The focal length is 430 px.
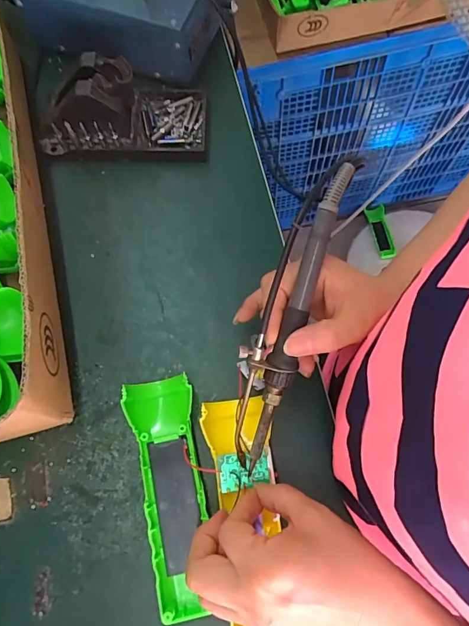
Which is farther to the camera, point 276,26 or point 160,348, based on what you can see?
point 276,26

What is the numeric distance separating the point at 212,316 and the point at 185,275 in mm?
45

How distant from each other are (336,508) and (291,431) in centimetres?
6.4

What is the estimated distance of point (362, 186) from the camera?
1064 mm

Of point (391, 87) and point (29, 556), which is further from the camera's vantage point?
point (391, 87)

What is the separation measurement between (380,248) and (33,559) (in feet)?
3.390

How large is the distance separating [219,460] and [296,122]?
707 millimetres

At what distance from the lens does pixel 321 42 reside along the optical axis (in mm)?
669

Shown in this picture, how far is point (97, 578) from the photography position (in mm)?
305

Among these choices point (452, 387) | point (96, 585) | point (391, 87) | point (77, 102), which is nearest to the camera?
point (452, 387)

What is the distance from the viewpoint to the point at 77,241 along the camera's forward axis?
15.30 inches

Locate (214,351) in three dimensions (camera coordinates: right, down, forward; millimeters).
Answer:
(-17, 33, 358)

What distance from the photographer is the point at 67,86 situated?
1.253ft

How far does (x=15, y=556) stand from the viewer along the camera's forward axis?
1.017 feet

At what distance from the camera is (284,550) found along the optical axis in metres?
0.225

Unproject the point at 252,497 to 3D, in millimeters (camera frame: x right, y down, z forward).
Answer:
(11, 119, 274)

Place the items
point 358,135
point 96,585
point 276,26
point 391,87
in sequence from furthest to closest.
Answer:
point 358,135 > point 391,87 > point 276,26 > point 96,585

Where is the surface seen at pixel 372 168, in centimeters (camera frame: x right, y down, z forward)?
(32.7, -34.1, 101.4)

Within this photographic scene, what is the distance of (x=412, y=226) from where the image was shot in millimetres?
1146

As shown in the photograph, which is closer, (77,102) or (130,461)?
(130,461)

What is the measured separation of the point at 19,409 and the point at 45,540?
0.399 feet

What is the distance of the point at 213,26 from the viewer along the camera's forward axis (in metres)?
0.422

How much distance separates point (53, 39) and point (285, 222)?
0.746 meters
